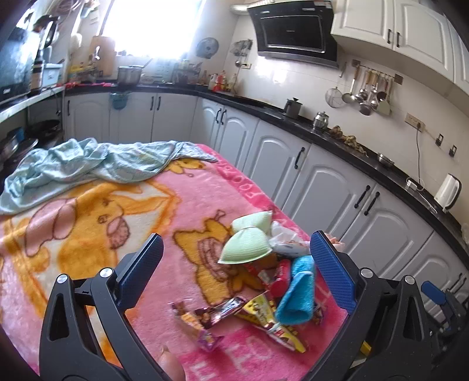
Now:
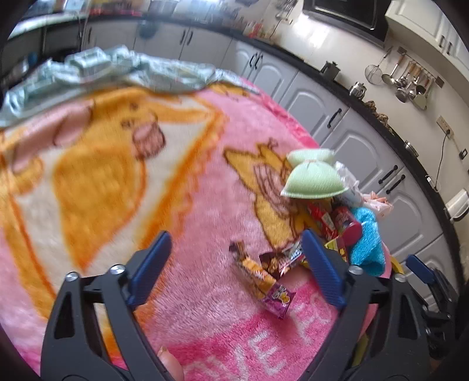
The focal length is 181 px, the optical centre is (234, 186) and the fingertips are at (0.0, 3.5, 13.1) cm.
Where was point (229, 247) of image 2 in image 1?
[172, 306]
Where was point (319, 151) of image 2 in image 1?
[255, 216]
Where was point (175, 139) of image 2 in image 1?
[136, 229]
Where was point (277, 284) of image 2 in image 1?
[203, 330]
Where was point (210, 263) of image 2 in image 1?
[161, 317]
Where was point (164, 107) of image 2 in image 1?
[128, 199]
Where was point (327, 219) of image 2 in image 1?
[262, 276]
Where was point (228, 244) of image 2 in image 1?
[173, 304]
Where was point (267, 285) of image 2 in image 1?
[196, 330]
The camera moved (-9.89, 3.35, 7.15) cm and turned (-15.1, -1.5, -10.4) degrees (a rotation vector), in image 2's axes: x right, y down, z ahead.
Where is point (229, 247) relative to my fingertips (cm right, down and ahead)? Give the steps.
In image 1: (172, 306)
Lens distortion: too large to triangulate
Depth ~ 16.2 cm
Right of the camera = (x - centre x) * depth / focal length = (229 - 234) * 16.2 / 181 = -0.4 cm
Down from the camera = (y - centre y) * depth / focal length = (247 - 186) * 16.2 / 181 = 5.5 cm
Offset = (right, down, depth) - fingertips = (-0.4, 5.5, 16.2) - (0.0, 3.5, 13.1) = (-0.4, 2.0, 3.1) cm
Between the fingers? no
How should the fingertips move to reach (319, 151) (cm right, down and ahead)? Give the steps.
In image 1: (255, 216)
Lens distortion: too large to triangulate
Depth ~ 28.5 cm
Right of the camera ~ 14.8 cm
Down from the camera ~ -6.1 cm
Offset = (right, down, depth) - fingertips = (14.8, -6.1, 28.5) - (0.0, 3.5, 13.1) = (14.8, -9.6, 15.4) cm
Between the fingers? no
